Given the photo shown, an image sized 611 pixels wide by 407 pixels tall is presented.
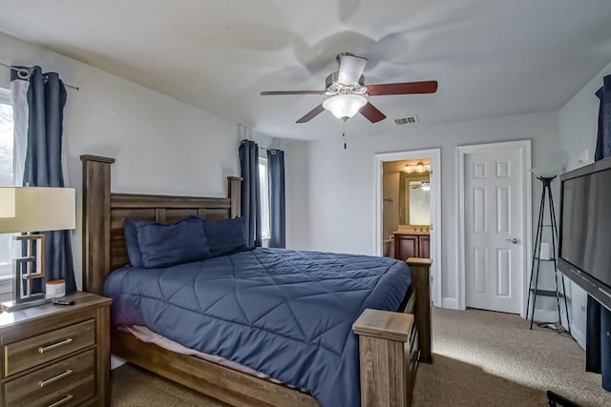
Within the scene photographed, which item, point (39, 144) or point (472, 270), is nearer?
point (39, 144)

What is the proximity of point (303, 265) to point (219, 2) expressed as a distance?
6.47 feet

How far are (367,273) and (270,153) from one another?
3.16 metres

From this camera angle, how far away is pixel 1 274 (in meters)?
2.13

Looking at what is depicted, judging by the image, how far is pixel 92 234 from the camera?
2.50 meters

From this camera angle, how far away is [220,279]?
213 centimetres

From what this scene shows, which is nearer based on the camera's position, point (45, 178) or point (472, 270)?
point (45, 178)

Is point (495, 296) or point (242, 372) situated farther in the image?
point (495, 296)

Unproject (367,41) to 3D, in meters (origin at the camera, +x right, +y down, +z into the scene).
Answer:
(0.43, -1.14, 2.17)

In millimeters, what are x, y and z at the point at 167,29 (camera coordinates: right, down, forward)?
(-917, -1161, 2061)

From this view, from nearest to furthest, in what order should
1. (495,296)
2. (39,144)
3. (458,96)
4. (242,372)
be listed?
(242,372) < (39,144) < (458,96) < (495,296)

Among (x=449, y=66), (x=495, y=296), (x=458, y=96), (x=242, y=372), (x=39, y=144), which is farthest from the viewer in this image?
(x=495, y=296)

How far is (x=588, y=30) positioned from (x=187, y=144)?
3.60 metres

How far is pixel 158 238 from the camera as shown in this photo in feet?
8.70

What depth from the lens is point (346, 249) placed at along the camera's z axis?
16.6 feet

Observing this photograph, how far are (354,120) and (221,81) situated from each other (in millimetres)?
1930

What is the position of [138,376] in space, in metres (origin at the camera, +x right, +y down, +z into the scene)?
(-1.36, 1.42, 2.53)

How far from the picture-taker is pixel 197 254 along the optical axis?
9.37 ft

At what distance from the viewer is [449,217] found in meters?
4.29

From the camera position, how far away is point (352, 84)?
2320 mm

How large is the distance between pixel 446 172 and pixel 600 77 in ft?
6.11

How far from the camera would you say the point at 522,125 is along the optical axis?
3.91 metres

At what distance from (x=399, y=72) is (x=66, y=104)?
2724 millimetres
